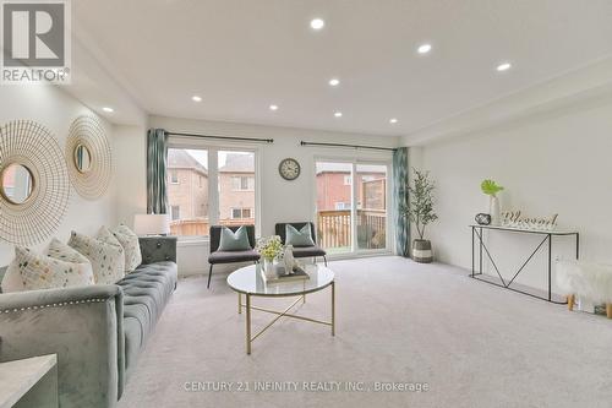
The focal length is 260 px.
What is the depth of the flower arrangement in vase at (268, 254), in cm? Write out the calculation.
Edges: (267, 236), (277, 276)
True size ~ 39.7 cm
Size in the image = sqrt((277 - 267)**2 + (276 - 236)**2) = 41 px
Depth = focal length * true size / size in the image = 260 * 39.7 / 41 = 251.8 cm
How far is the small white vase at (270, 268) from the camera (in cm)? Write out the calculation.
Edges: (267, 258), (271, 279)
True size ~ 21.0 cm
Size in the image = sqrt((271 - 267)**2 + (279 - 258)**2) = 21 px
Depth = focal length * true size / size in the image = 260 * 21.0 / 21 = 260.0 cm
